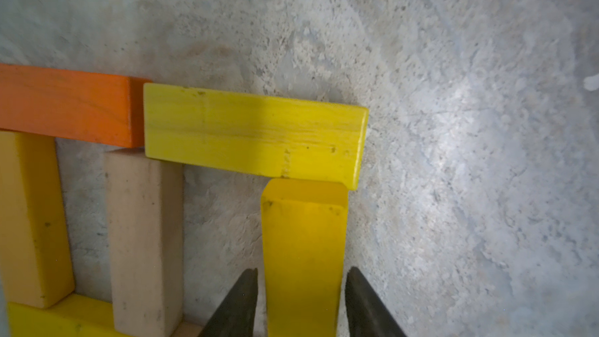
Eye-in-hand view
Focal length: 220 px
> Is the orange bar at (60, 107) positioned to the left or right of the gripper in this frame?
Left!
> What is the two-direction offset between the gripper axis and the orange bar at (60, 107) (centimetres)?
10.2 cm left, then 6.0 cm up.
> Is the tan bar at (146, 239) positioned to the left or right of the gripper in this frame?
Left!
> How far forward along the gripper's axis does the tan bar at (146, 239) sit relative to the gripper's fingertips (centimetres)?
0.9 cm forward.
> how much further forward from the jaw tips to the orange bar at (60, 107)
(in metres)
0.029 m.
